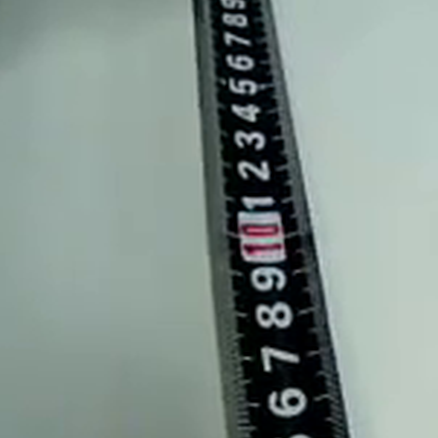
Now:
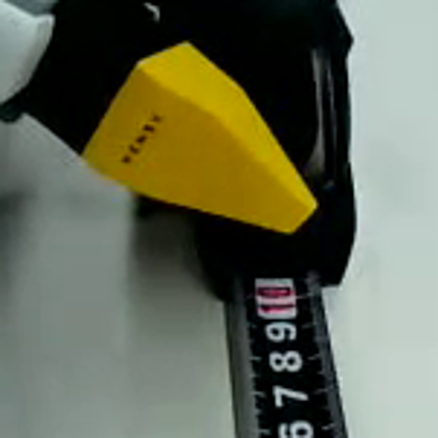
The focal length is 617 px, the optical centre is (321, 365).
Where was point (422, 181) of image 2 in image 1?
out of view
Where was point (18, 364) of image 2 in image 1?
[25, 10]
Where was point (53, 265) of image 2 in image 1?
out of view
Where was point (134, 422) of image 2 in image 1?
[113, 20]
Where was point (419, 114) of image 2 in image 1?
out of view
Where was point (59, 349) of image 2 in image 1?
out of view
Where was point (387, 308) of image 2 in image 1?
out of view
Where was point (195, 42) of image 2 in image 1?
out of view
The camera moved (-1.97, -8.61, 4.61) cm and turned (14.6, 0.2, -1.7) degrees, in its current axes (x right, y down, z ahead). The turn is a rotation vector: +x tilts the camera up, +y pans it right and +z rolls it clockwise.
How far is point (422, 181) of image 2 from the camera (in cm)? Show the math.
In image 1: out of view, so can't triangulate
Depth ≈ 19.9 cm
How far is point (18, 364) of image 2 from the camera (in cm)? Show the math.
In image 1: (25, 10)
Lens distortion: too large to triangulate
Depth ≈ 16.7 cm
